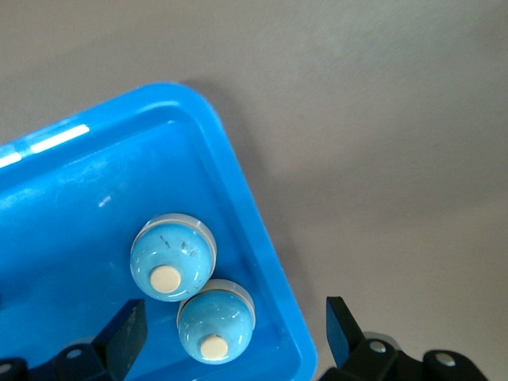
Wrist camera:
**Question:** Is the blue tray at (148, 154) positioned to the left or right of the gripper in this frame? Answer in a sentence.
**Answer:** To bring the tool in line with the blue tray, nudge it left.

**Question:** Forward gap along the gripper's pointing direction between gripper tips and the blue tray? Answer in a sentence.
**Answer:** Along the tool axis, the blue tray sits beyond the tool tip by 0.069 m.

**Question:** Give the vertical distance between the gripper's pointing direction and the blue tray in the hand-mounted camera view. Answer in a sentence.
**Answer:** On the wrist cam picture, the blue tray is away from where the fingers aim, vertically, by 0.080 m up.

